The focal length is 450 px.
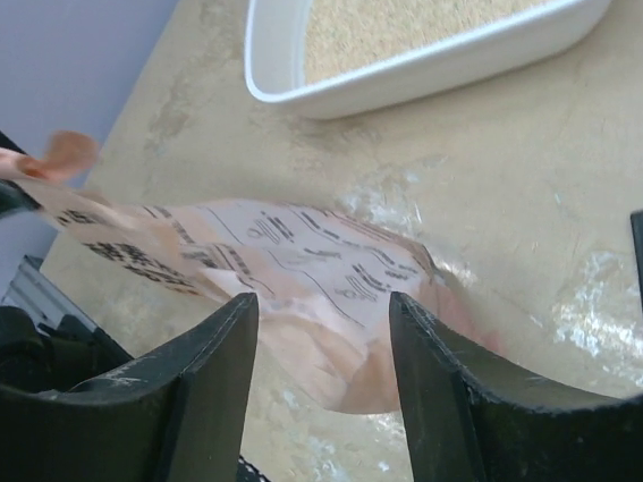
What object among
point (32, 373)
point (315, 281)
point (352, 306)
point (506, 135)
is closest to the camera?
point (352, 306)

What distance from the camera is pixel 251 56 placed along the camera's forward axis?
478 mm

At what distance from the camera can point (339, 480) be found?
367 mm

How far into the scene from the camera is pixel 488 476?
60 mm

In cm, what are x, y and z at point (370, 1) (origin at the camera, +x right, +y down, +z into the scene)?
(5.6, -27.5, 51.3)

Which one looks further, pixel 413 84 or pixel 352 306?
pixel 413 84

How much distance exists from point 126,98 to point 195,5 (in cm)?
19.8

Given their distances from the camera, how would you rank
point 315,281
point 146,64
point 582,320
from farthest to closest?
point 146,64 > point 582,320 > point 315,281

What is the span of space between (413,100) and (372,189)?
10.0cm

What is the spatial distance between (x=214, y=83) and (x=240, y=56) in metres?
0.053

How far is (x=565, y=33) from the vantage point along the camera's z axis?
0.348 metres

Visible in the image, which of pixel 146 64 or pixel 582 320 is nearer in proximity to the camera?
pixel 582 320

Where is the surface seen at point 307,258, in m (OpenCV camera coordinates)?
(-0.009, 0.011, 0.294)

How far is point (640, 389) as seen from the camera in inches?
11.22

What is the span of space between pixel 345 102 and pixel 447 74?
0.323ft

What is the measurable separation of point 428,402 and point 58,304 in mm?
702

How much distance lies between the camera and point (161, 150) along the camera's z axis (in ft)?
2.124

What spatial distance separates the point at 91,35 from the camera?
709mm

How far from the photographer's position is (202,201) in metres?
0.566

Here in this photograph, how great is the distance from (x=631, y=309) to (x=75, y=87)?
791 millimetres

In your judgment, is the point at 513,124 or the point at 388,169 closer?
the point at 513,124

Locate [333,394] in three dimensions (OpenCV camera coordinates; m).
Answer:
(0.006, 0.070, 0.203)

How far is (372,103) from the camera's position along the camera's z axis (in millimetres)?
444
